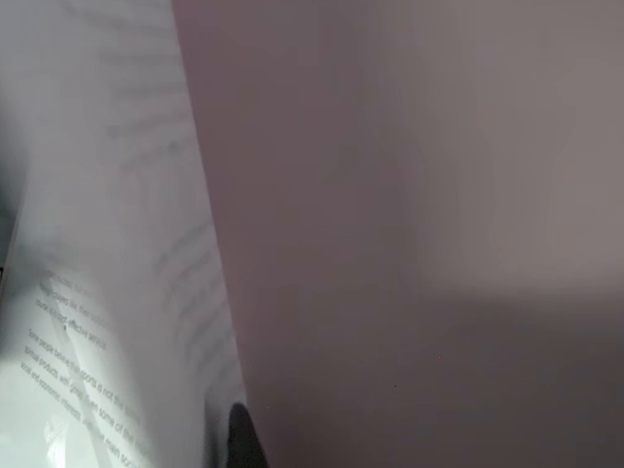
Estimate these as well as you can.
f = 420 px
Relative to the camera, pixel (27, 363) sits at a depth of 132 millimetres.
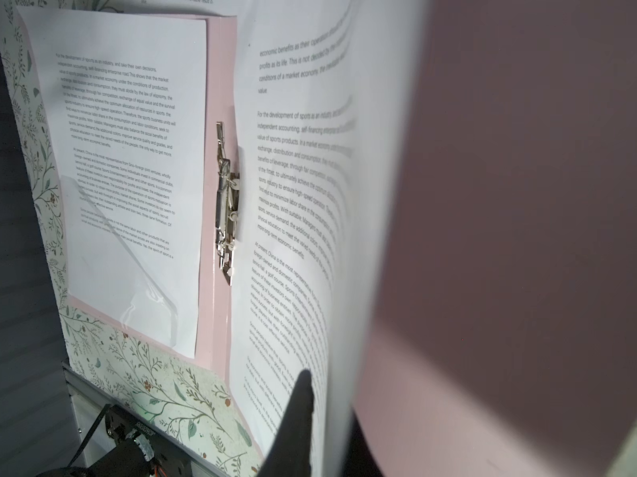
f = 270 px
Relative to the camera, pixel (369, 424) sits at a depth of 195 millimetres.
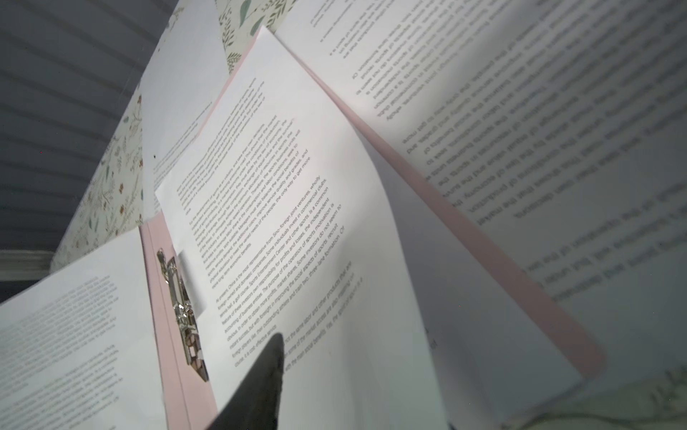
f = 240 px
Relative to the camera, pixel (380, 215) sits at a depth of 138 millimetres.
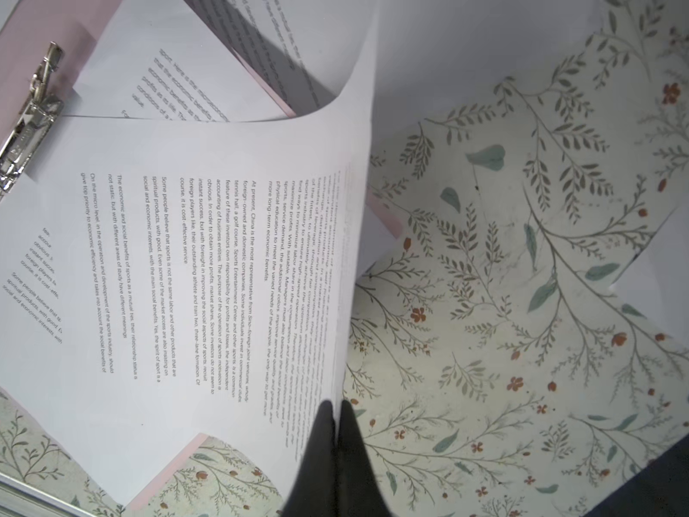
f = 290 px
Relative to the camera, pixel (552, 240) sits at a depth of 253 millimetres.
